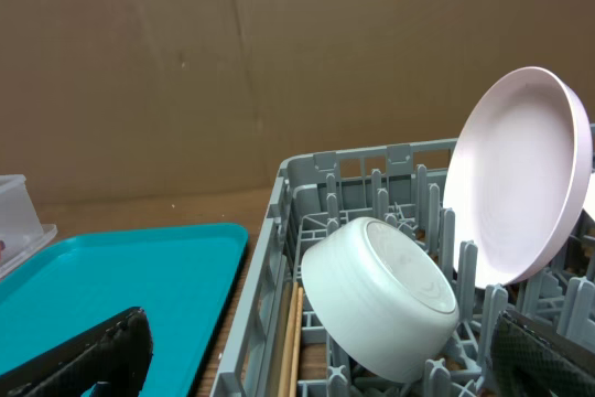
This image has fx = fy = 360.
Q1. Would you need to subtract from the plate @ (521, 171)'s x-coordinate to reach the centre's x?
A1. yes

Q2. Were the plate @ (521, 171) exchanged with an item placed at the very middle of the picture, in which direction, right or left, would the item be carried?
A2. right

